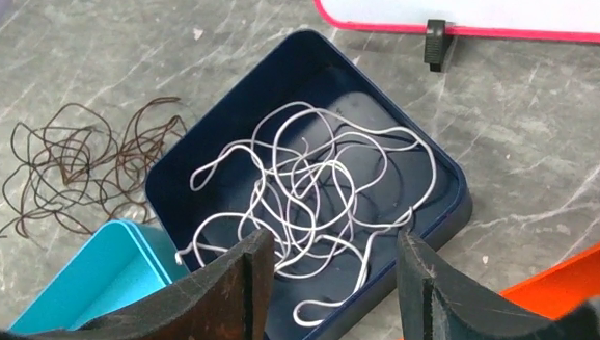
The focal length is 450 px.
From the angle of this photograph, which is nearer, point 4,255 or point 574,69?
point 574,69

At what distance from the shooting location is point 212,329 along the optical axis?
8.6 centimetres

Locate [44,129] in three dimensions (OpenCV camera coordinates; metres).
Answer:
(-0.278, -0.044, 0.529)

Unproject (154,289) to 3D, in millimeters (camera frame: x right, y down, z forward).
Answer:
(-123, 103, 398)

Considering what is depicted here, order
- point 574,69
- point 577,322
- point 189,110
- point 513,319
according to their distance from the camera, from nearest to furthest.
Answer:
1. point 577,322
2. point 513,319
3. point 574,69
4. point 189,110

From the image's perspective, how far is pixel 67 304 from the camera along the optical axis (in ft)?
1.320

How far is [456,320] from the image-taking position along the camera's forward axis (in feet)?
0.222

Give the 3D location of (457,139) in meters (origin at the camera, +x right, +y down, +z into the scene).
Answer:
(0.118, -0.023, 0.326)

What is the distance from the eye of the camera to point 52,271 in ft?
1.504

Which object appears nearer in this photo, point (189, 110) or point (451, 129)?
point (451, 129)

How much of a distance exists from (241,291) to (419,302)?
4.2cm

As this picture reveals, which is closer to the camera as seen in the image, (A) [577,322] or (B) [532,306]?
(A) [577,322]

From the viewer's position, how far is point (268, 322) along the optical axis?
342 mm

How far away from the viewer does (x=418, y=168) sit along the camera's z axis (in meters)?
0.329

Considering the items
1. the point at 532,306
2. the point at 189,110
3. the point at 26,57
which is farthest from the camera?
the point at 26,57

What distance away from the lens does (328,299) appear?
32.8 centimetres

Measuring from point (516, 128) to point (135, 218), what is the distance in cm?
34.0

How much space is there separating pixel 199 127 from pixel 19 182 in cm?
27.9

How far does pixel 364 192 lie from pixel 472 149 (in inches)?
3.41

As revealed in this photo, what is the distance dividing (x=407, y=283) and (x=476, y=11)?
0.260 meters

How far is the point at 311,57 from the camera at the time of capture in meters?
0.373

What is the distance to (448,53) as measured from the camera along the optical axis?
0.350 meters

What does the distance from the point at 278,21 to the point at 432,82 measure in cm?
16.7
